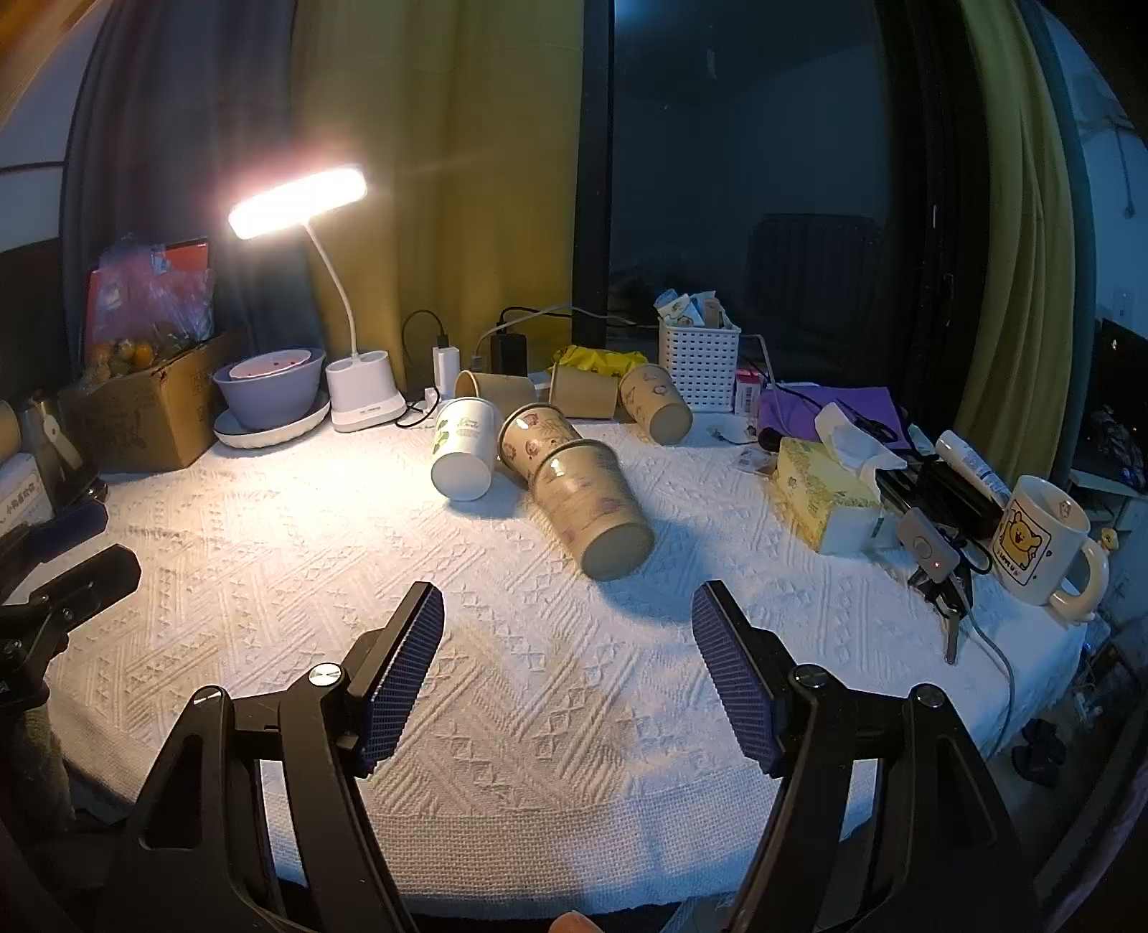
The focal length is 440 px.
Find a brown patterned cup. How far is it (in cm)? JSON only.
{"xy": [536, 429], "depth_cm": 37.2}
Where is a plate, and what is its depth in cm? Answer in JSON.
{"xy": [265, 364], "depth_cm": 51.4}
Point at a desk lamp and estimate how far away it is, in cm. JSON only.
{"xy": [364, 396], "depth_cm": 54.5}
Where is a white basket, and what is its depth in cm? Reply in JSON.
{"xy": [699, 357], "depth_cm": 53.6}
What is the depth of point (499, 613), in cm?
26.7
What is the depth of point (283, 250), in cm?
45.8
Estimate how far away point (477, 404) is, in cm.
41.0
